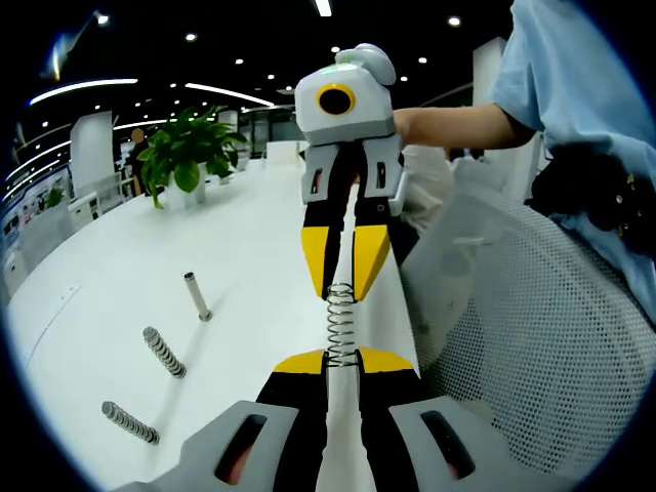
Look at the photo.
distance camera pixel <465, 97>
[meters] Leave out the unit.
2.879
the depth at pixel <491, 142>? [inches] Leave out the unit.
9.9
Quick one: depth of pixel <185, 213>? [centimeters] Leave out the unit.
50.1
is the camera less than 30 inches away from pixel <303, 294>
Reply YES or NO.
YES.
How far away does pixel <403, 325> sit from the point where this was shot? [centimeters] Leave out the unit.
21.9
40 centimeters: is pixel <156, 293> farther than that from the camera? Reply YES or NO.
NO.
